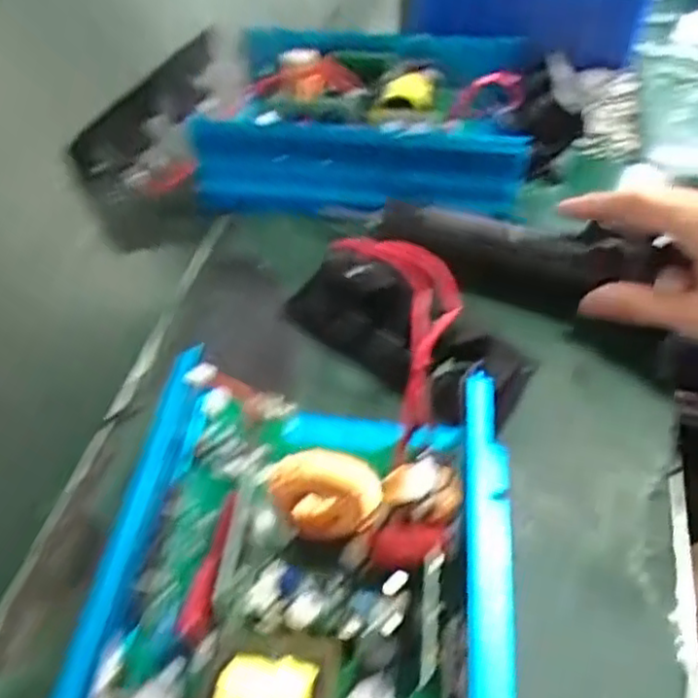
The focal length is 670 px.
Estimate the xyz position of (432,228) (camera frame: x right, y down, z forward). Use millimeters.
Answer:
(49, -71, 396)

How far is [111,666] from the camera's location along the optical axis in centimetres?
23.2

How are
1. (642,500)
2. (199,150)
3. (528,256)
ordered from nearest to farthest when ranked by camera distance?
(642,500) → (528,256) → (199,150)

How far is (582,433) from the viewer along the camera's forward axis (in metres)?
0.336

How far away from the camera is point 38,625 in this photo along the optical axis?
271mm

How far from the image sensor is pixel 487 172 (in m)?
0.417

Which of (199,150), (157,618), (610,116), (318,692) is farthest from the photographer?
(610,116)

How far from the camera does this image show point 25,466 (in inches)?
22.31

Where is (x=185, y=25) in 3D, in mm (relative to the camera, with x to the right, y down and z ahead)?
(-269, -531, 1099)

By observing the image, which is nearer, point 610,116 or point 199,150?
point 199,150

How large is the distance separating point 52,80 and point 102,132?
562mm

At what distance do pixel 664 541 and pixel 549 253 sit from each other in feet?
0.554

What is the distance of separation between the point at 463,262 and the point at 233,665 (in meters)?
0.260

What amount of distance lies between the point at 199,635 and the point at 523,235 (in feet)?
0.893

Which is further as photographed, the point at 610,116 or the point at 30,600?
the point at 610,116

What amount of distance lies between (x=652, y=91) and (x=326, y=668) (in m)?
0.505

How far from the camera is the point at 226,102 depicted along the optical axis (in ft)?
1.537

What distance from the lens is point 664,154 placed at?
0.494 m

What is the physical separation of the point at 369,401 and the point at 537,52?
297mm

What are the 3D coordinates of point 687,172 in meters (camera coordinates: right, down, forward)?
(0.246, -0.128, 0.486)

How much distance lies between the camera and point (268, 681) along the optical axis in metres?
0.221

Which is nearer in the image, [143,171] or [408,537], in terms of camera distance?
[408,537]

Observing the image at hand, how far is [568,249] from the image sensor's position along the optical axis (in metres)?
0.385
